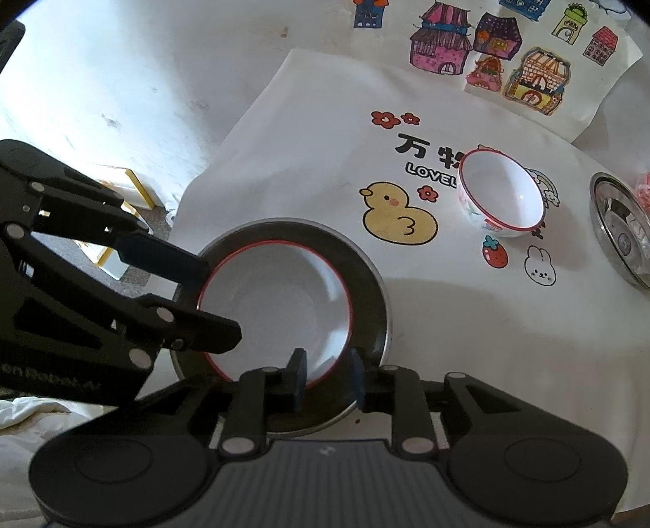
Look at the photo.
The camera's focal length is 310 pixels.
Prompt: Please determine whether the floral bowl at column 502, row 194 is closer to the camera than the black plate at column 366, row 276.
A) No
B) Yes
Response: A) No

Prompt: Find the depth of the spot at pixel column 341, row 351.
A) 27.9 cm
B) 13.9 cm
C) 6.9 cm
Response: B) 13.9 cm

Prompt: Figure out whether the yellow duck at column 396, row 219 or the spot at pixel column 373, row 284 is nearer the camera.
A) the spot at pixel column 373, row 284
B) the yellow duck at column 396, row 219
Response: A) the spot at pixel column 373, row 284

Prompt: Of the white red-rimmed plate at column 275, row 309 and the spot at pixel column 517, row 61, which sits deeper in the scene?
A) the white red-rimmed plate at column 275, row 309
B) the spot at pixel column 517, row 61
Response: B) the spot at pixel column 517, row 61

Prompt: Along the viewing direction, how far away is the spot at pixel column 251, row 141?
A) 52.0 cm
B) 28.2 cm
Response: B) 28.2 cm

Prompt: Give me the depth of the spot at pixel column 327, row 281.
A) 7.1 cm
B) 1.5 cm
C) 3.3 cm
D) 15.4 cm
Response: D) 15.4 cm

